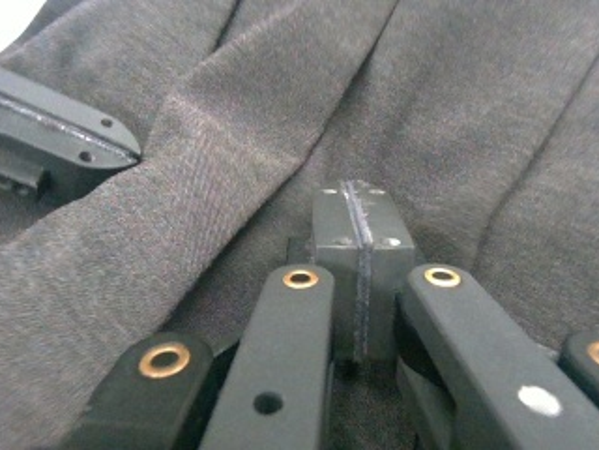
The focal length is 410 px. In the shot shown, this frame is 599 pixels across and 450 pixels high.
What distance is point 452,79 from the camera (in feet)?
0.489

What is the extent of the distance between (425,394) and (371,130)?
0.339 ft

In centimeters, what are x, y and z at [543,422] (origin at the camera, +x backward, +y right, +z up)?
(-4.4, 2.7, -2.2)

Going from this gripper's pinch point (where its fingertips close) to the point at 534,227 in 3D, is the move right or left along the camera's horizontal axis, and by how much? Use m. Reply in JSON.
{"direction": "right", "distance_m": 0.057}

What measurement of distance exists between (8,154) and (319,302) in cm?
14.0

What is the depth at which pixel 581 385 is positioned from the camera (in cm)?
5.3

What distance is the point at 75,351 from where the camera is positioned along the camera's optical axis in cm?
12.2

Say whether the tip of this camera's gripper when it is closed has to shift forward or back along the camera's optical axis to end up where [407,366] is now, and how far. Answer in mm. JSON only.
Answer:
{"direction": "back", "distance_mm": 30}

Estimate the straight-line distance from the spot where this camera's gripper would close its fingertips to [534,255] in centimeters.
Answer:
5.6

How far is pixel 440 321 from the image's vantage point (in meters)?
0.062

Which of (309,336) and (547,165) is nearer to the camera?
(309,336)

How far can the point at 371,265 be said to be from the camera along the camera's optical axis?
3.35 inches

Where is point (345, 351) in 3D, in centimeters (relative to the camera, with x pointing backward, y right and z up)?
(-9.2, 1.0, -2.9)

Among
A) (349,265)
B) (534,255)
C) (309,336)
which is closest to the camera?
(309,336)

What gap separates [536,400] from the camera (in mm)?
47

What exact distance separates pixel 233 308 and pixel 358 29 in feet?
0.391

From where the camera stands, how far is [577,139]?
127mm

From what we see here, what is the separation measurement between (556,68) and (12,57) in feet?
0.747

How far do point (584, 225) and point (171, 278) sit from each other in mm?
126

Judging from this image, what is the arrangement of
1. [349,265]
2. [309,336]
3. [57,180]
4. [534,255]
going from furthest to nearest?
[57,180] → [534,255] → [349,265] → [309,336]

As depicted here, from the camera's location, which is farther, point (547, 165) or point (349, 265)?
point (547, 165)

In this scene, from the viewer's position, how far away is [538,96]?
5.27 inches

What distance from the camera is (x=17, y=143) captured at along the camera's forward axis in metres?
0.147

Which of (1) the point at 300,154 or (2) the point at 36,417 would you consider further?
(1) the point at 300,154

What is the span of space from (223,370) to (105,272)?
0.270ft

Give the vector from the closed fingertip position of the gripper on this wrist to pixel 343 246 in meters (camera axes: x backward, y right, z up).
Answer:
(0.027, -0.005, 0.002)

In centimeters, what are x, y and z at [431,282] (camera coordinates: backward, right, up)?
(-7.3, 2.4, -1.0)
